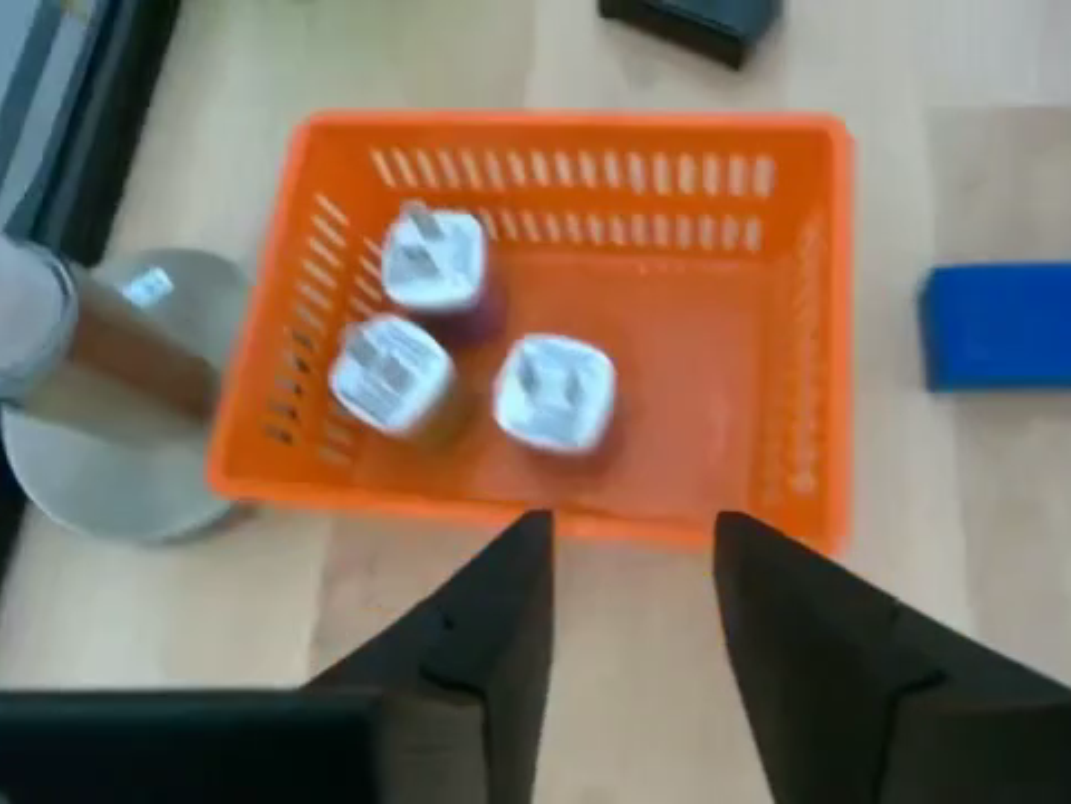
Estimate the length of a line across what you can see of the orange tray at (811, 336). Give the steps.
Actual size ≈ 14.8 cm
Edge pixels: (252, 298), (848, 335)
Size in the image = sqrt((848 - 252)^2 + (335 - 298)^2) = 597 px
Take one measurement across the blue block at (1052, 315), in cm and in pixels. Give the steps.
Actual size ≈ 3.6 cm
Edge pixels: (1052, 262), (1052, 387)
Size in the image = 387 - 262 = 125 px
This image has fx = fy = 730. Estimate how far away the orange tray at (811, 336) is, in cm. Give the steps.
Distance from the camera = focal length * actual size / size in the image = 730 * 14.8 / 597 = 18.1 cm
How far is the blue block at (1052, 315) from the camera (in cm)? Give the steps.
Distance from the camera = focal length * actual size / size in the image = 730 * 3.6 / 125 = 21.0 cm
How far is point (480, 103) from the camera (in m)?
0.268
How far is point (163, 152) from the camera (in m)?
0.282
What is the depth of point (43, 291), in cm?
16.3
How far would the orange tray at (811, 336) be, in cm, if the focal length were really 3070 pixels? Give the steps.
Distance from the camera = focal length * actual size / size in the image = 3070 * 14.8 / 597 = 76.1 cm
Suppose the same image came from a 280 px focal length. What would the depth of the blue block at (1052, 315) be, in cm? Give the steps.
Distance from the camera = focal length * actual size / size in the image = 280 * 3.6 / 125 = 8.1 cm
